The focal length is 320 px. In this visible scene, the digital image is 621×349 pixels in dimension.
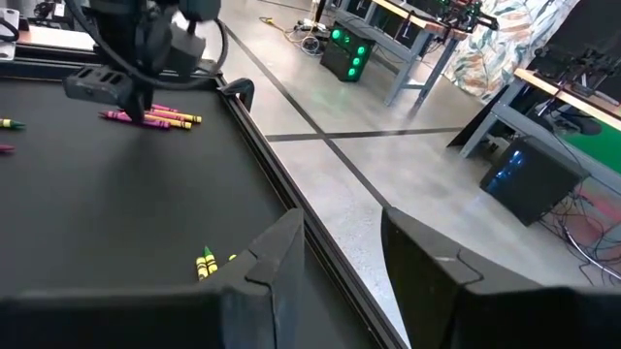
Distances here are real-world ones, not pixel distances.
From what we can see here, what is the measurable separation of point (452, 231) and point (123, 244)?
1983 mm

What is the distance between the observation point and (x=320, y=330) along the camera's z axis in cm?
29.6

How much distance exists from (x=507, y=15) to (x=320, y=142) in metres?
3.29

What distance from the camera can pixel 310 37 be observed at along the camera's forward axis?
140.63 inches

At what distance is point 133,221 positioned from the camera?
1.052ft

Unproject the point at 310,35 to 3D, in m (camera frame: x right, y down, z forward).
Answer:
(0.013, -1.570, 3.589)

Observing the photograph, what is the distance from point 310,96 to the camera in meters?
2.79

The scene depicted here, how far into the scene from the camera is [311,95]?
9.248 ft

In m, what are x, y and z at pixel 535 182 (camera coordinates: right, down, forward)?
(1.664, 0.075, 2.304)

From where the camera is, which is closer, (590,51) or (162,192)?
(162,192)

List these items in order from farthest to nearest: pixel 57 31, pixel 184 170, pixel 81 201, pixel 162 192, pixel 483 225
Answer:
pixel 483 225, pixel 57 31, pixel 184 170, pixel 162 192, pixel 81 201

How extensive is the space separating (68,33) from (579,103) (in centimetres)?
288.8

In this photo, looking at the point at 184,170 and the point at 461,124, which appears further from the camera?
the point at 461,124

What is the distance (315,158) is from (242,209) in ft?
5.58

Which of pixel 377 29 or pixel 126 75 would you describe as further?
pixel 377 29

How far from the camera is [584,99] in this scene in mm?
2281

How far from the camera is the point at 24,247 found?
268 mm

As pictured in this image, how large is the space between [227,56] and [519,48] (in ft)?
11.48

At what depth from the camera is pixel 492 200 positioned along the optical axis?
2.43m

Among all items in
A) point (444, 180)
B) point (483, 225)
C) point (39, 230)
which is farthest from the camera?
point (444, 180)

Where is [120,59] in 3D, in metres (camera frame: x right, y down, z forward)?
(-0.200, -0.120, 0.331)

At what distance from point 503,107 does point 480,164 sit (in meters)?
0.54

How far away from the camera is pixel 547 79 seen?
2.43 metres
